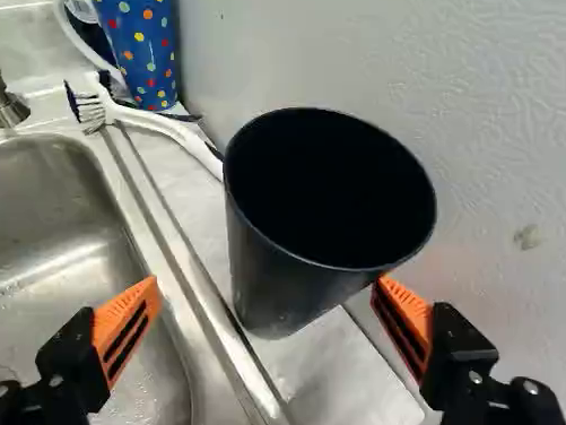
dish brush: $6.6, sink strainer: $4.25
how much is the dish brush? the dish brush costs $6.6.
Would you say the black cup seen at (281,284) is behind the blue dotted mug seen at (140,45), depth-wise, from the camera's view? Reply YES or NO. NO
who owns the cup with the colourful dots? i can't tell who owns it from the photo.
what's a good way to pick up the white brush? grip it by the handle
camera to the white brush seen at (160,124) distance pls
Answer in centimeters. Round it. 32 cm
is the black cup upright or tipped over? upright
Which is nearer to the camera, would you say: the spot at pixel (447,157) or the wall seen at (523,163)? the wall seen at (523,163)
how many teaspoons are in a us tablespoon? three teaspoons
